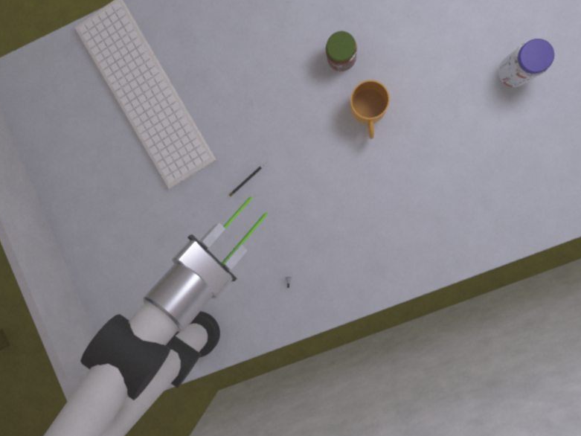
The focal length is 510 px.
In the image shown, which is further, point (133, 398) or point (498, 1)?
point (498, 1)

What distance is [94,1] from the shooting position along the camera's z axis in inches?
71.82

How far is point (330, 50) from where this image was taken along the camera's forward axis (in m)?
1.03

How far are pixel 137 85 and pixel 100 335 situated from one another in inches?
27.27

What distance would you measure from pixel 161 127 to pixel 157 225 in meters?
0.23

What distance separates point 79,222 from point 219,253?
35.2 cm

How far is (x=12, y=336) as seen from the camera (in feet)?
6.39

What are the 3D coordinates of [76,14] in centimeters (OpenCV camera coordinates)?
(-77.5, -73.5, 183.5)

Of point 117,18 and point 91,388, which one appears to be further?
point 117,18

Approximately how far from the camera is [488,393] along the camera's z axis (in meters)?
1.07

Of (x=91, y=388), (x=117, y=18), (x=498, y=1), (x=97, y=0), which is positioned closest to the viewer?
(x=91, y=388)

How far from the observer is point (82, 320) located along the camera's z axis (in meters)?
1.21

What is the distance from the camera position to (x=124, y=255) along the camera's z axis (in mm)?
1212

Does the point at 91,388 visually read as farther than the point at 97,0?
No

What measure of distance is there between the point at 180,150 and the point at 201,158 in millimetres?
52

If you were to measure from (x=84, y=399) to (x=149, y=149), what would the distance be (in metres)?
0.67

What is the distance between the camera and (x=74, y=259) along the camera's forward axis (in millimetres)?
1228

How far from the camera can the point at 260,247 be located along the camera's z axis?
117.3cm

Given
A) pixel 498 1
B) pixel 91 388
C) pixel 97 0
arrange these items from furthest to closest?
1. pixel 97 0
2. pixel 498 1
3. pixel 91 388

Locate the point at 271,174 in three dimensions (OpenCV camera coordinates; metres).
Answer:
(-0.043, -0.099, 1.159)

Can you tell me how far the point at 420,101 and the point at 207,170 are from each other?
504 mm

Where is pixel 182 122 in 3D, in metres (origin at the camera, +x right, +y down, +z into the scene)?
(-0.246, -0.218, 1.157)

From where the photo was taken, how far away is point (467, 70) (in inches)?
43.10
